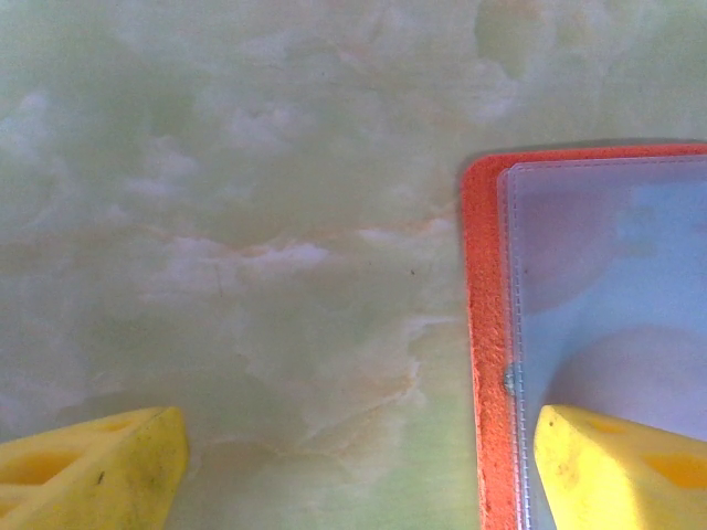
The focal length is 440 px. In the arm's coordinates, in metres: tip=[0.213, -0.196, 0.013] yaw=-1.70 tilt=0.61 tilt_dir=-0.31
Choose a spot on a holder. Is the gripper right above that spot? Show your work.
Holder: pixel (485, 332)
Where the gripper would land: (357, 397)
Gap right in the image ~ 0.029 m
Gap up in the image ~ 0.014 m
Image right, in the arm's axes = (cos(yaw), sin(yaw)) = (cos(-1.70), sin(-1.70)) = (-0.129, -0.992)
Image up, in the arm's axes = (-sin(yaw), cos(yaw)) = (0.992, -0.129)
Move = gap right * image right + gap up * image up = 0.029 * (-0.129, -0.992) + 0.014 * (0.992, -0.129) = (0.010, -0.031) m
Target = tip + move = (0.213, -0.196) + (0.010, -0.031) = (0.223, -0.227) m
Length of the move = sqrt(0.010**2 + (-0.031)**2) = 0.033 m
Lined up (within 0.02 m)? 0.033 >= 0.02, so no
